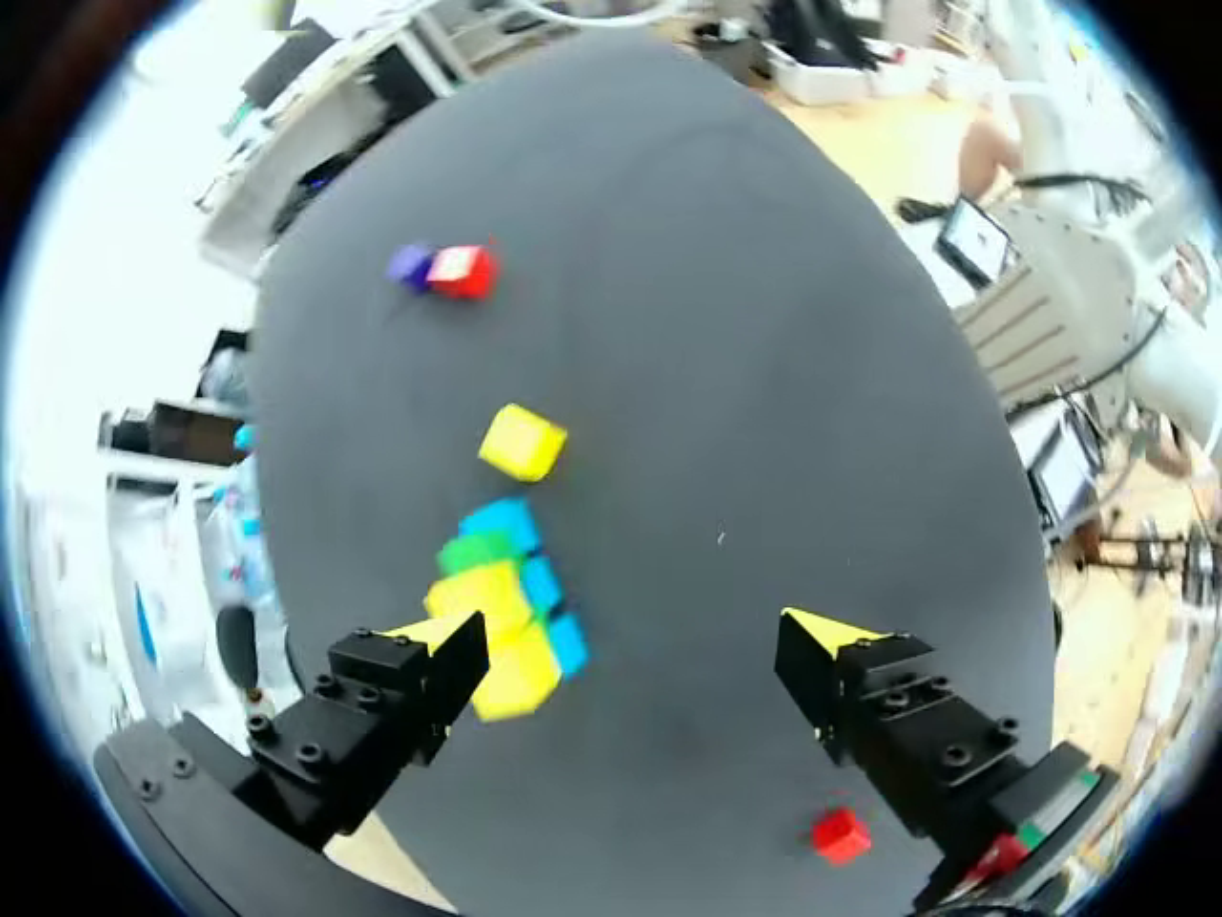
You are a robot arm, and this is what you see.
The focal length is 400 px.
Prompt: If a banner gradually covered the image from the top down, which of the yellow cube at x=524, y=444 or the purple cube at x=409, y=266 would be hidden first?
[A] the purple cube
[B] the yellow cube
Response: A

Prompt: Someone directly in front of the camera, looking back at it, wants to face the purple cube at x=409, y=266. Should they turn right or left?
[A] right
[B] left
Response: A

